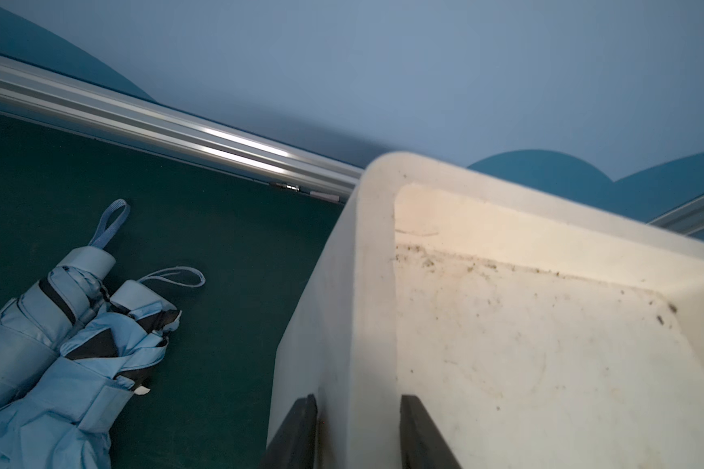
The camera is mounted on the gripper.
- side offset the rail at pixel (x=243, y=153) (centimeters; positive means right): -14
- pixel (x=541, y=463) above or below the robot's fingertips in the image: below
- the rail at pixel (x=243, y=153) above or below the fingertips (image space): above
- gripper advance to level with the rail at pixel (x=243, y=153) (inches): 12
